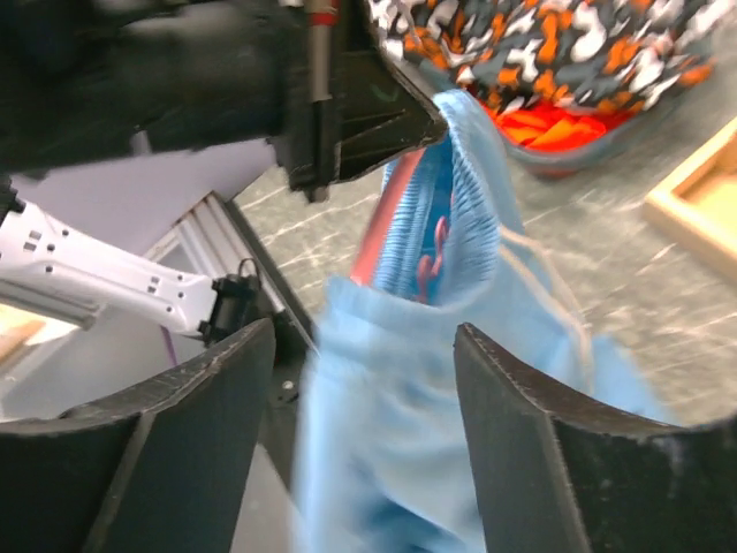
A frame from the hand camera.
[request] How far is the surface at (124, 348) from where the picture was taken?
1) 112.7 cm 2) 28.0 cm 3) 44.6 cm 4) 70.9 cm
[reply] 4)
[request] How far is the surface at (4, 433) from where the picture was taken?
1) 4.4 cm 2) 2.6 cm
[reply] 1)
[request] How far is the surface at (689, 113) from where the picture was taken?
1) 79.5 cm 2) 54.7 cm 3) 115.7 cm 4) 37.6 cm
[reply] 2)
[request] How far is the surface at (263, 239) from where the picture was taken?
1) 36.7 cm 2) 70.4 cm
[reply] 2)
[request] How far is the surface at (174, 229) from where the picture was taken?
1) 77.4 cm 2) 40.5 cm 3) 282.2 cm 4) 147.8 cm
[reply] 1)
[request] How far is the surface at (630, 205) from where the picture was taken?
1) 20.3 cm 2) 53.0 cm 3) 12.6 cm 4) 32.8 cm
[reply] 2)
